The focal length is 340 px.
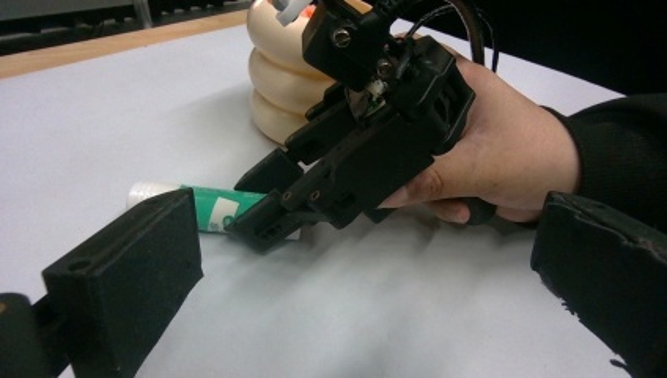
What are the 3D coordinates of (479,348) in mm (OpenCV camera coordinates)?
(75, 82, 174)

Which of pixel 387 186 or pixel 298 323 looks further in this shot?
pixel 298 323

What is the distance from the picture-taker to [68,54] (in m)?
0.383

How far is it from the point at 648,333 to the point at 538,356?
0.136 m

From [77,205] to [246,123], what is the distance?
0.452 feet

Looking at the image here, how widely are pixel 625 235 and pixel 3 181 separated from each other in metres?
0.300

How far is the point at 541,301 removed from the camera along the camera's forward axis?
7.88 inches

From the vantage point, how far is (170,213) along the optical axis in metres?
0.072

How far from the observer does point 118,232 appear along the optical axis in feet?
0.215

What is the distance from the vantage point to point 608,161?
178 mm

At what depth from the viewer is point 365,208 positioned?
0.152m

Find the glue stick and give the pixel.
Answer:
(200,207)

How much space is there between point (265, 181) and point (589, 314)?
0.170m

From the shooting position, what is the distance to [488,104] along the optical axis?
0.161 m

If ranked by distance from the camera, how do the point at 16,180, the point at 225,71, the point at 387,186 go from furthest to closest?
the point at 225,71, the point at 16,180, the point at 387,186

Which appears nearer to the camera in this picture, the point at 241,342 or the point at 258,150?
the point at 241,342

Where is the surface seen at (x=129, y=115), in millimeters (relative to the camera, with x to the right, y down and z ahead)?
(-169, -61, 281)

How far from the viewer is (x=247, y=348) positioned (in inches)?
6.25

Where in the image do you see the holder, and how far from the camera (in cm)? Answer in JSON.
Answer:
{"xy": [279, 76], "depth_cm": 23.5}
